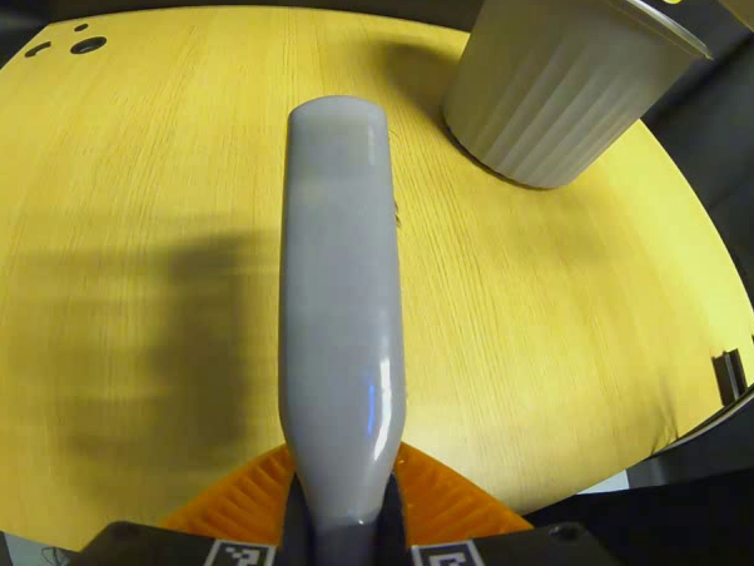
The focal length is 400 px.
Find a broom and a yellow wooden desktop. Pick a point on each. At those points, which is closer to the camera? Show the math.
Broom: at (341, 306), depth: about 10.8 cm
Yellow wooden desktop: at (48, 231), depth: about 24.4 cm
Comparison: 10.8 < 24.4
Closer: broom
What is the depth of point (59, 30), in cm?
37.9
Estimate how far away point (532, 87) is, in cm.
25.4
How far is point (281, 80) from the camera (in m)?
0.36
